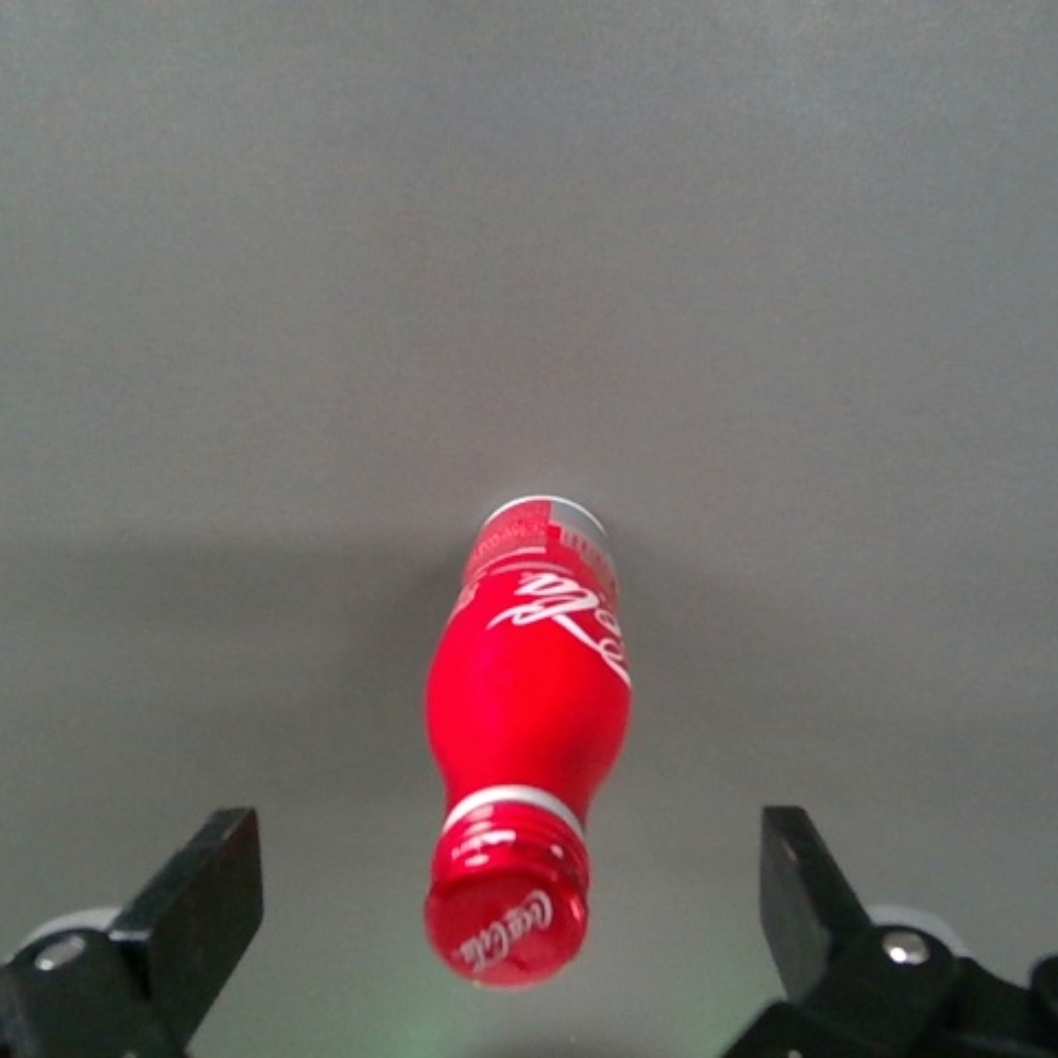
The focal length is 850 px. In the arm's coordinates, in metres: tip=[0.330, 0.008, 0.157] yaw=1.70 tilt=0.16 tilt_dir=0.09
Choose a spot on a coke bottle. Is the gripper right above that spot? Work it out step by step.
Coke bottle: at (527, 684)
Where the gripper would land: (501, 822)
Offset right in the image: about 0.005 m
Offset up in the image: about 0.012 m
Image right, in the arm's axes = (cos(yaw), sin(yaw)) = (cos(1.70), sin(1.70)) = (-0.129, 0.992)
Image up, in the arm's axes = (-sin(yaw), cos(yaw)) = (-0.992, -0.129)
Move = offset right * image right + offset up * image up = 0.005 * (-0.129, 0.992) + 0.012 * (-0.992, -0.129) = (-0.013, 0.003) m
Goal = tip + move = (0.330, 0.008) + (-0.013, 0.003) = (0.317, 0.011) m
Length of the move = sqrt((-0.013)^2 + 0.003^2) = 0.013 m
Lined up (within 0.02 m)? 0.013 < 0.02, so yes
